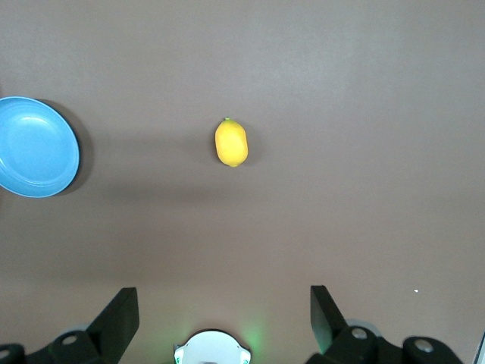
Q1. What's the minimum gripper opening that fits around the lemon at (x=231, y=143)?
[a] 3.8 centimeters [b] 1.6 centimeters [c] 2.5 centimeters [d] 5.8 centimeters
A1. [d]

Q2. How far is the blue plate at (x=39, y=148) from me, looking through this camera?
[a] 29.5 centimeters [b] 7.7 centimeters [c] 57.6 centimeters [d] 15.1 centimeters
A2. [c]

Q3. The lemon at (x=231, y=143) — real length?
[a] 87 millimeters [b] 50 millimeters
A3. [a]

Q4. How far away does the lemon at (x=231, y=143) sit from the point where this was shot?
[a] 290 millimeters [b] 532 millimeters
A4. [b]

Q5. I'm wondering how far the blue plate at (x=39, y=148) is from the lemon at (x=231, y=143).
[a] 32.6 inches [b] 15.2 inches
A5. [b]

